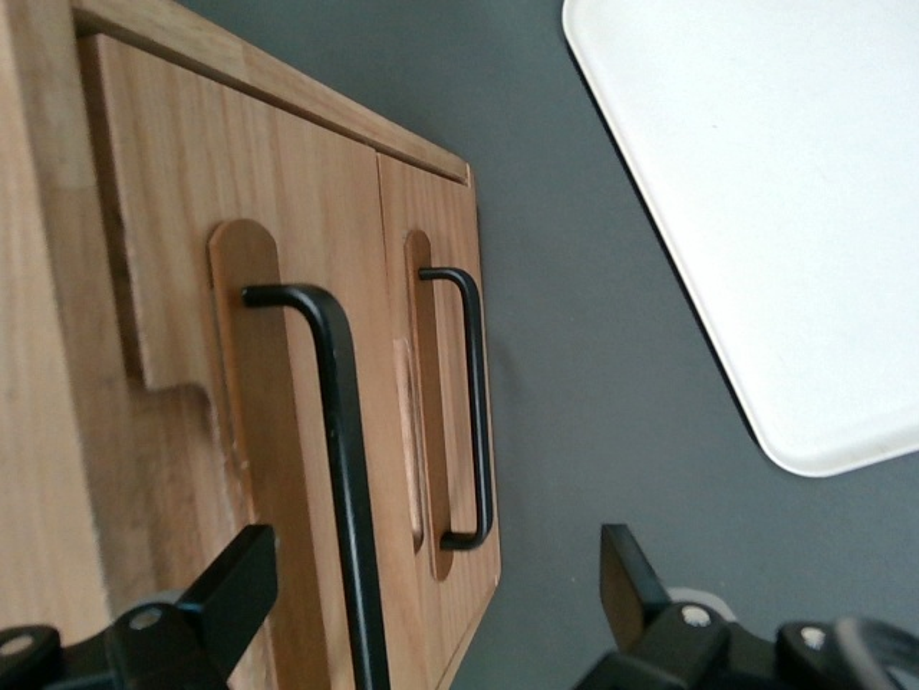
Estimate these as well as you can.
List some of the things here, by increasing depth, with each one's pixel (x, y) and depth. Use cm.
wooden cabinet: [155, 163]; 14.4 cm
white tray: [771, 147]; 35.0 cm

